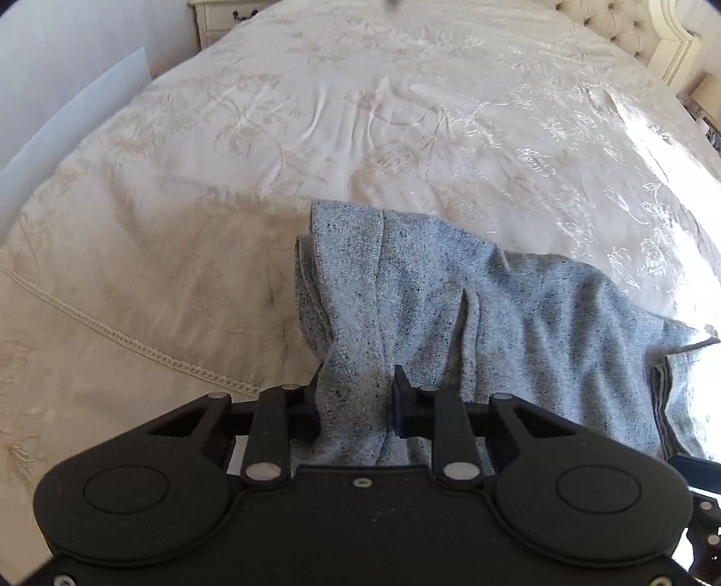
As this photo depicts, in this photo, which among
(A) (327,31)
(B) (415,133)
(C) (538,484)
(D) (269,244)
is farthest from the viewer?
(A) (327,31)

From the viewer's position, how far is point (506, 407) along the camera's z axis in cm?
8.5

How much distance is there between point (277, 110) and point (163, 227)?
200 millimetres

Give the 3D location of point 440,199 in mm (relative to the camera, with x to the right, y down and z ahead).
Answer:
(72, -94, 311)

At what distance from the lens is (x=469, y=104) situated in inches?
16.53

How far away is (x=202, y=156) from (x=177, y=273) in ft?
0.479

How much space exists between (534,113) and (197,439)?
617mm

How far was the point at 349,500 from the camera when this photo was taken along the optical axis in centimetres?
5.2

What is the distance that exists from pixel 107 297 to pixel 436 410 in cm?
23.7

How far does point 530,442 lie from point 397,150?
1.092 ft

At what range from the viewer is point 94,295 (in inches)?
7.40

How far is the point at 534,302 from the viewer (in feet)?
0.686

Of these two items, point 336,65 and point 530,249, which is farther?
point 336,65

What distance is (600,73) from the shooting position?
2.552 feet

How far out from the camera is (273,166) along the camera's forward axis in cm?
29.5

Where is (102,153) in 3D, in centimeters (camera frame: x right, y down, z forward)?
(-29.0, -15.7, 25.5)

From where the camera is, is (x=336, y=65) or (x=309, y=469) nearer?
(x=309, y=469)

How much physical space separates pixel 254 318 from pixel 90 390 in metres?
0.130

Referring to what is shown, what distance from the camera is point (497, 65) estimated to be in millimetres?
550

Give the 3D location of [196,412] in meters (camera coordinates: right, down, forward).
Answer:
(-0.050, 0.034, 0.084)

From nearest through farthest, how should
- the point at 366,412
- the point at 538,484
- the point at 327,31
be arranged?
1. the point at 538,484
2. the point at 366,412
3. the point at 327,31

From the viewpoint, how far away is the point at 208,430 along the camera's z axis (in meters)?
0.071
